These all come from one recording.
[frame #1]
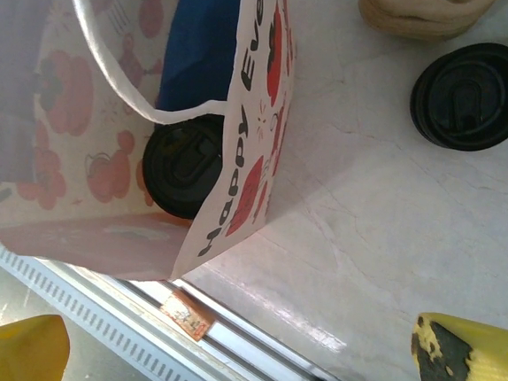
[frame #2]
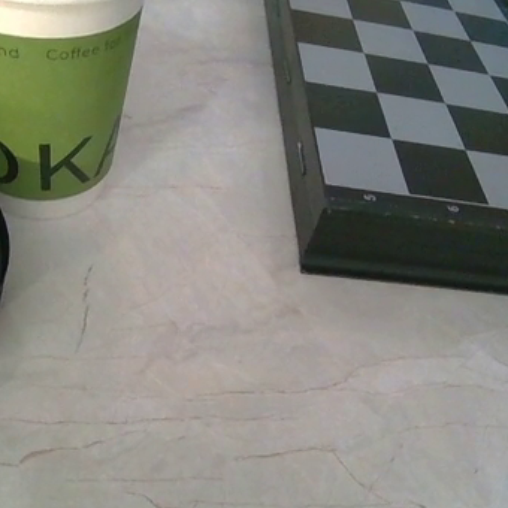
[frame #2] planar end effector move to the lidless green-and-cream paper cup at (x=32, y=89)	Left by 6.8 centimeters, then up by 4.3 centimeters
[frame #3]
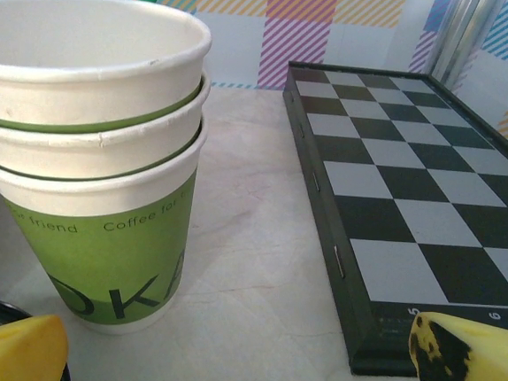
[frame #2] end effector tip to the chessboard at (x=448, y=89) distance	30.9 centimeters
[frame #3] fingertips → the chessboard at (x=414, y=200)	18.6 centimeters
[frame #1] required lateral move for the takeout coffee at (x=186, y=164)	Left
